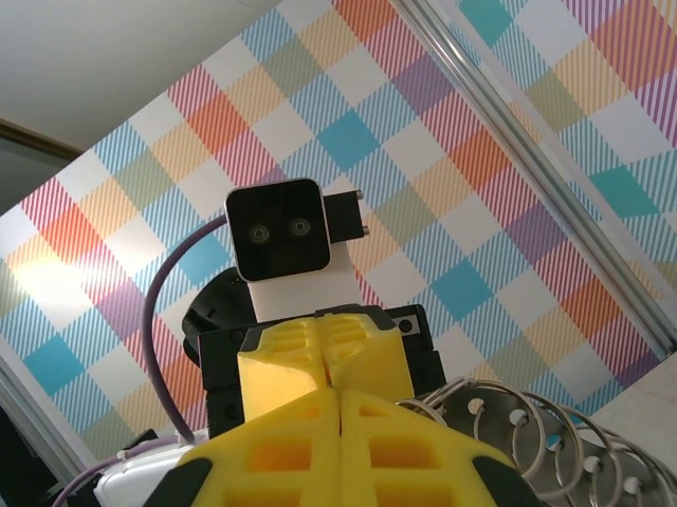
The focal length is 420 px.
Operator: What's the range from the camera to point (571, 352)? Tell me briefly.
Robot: Point (571, 352) has a depth from the camera of 77.4 centimetres.
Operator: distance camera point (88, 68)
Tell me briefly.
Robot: The range from the camera to point (88, 68) is 199.8 centimetres.
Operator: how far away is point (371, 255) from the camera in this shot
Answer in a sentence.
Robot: The estimated depth of point (371, 255) from the camera is 77.4 centimetres.
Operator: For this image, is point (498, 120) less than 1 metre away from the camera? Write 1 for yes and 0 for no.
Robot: 1
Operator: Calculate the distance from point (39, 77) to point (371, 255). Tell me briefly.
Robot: The 3D distance between point (39, 77) and point (371, 255) comes to 200.7 centimetres.
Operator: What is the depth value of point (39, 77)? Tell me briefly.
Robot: In camera coordinates, point (39, 77) has a depth of 191.1 centimetres.
